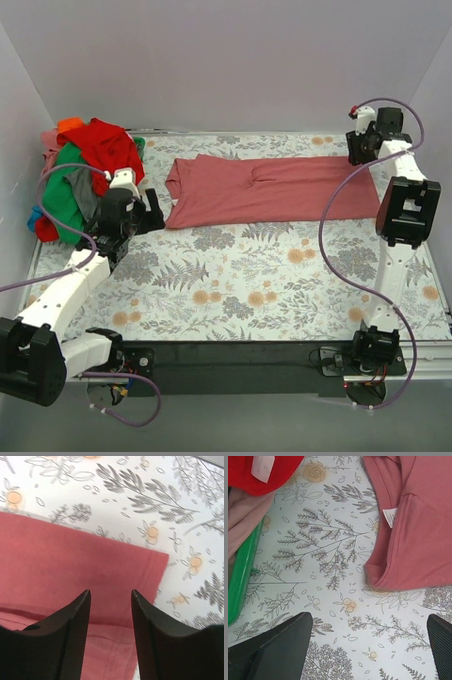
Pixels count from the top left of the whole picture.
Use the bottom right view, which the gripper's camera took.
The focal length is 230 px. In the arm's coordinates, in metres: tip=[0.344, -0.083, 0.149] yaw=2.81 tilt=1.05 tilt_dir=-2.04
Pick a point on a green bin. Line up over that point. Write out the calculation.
Green bin: pixel (230, 595)
Where the gripper would land: (343, 622)
Error right in the picture ~ -0.106 m
Error up in the picture ~ 0.022 m
Picture right, in the arm's axes = (cos(yaw), sin(yaw)) = (cos(2.81), sin(2.81)) = (-0.946, 0.326)
Picture up, in the arm's axes = (-sin(yaw), cos(yaw)) = (-0.326, -0.946)
Move = error right * picture right + error up * picture up = -0.106 * (-0.946, 0.326) + 0.022 * (-0.326, -0.946) = (0.093, -0.055) m
New position = tip + move = (0.344, -0.083) + (0.093, -0.055) = (0.437, -0.138) m
Length of the move = sqrt(0.093**2 + (-0.055)**2) = 0.108 m
Lined up to begin with (within 0.02 m)? 0.108 >= 0.02, so no
